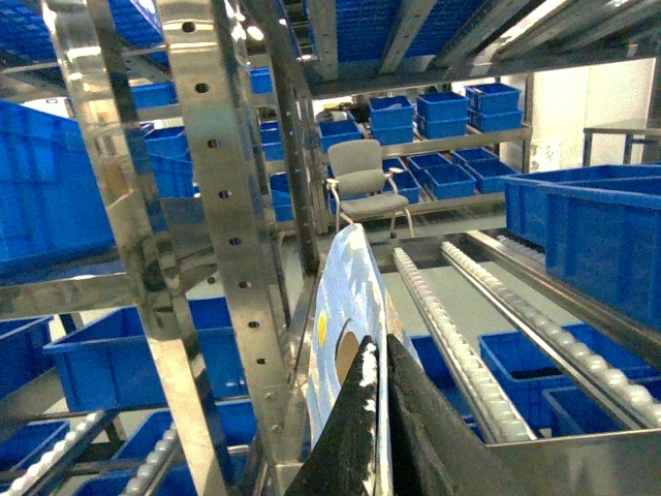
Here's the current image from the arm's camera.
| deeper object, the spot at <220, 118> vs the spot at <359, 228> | spot at <220, 118> |
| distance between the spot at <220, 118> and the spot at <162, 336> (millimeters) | 230 |
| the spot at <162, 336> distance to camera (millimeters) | 432 |
